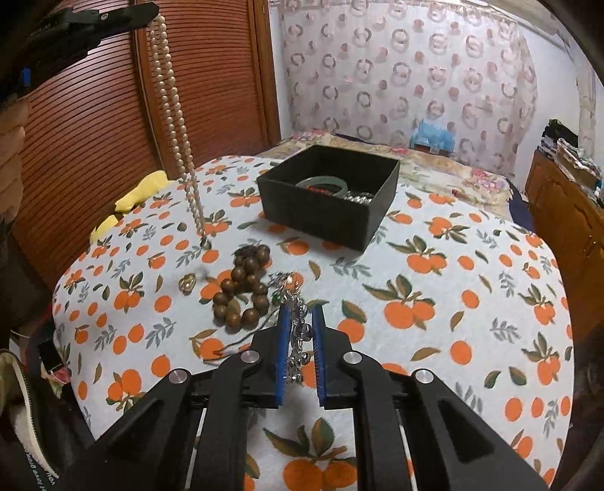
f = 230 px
Find the distance between the point at <233, 314> and the camera.
[A] 6.9 in
[B] 10.1 in
[C] 4.7 in
A

depth from camera for the point at <474, 247>
[A] 8.5 in
[B] 4.4 in
A

How far does the camera sit from the point at <362, 156>?
[A] 71.5 in
[B] 38.4 in
[C] 20.6 in
[D] 11.1 in
D

Is it the point at <165, 347> or the point at <288, 232> that's farther from the camera?
[A] the point at <165, 347>
[B] the point at <288, 232>
B

